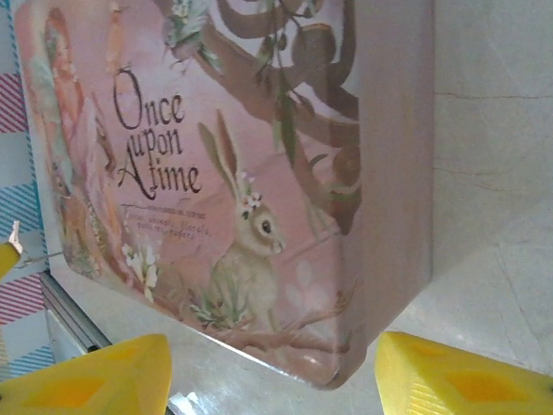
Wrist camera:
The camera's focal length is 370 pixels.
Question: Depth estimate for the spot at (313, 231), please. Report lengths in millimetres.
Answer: 113mm.

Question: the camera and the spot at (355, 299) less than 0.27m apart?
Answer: Yes.

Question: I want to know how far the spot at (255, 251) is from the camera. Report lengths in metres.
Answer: 0.132m.

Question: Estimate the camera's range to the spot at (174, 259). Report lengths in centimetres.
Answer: 17.1cm.

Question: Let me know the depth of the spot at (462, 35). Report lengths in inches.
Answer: 5.9in.

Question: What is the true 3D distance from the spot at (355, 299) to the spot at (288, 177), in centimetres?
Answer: 4.4cm.

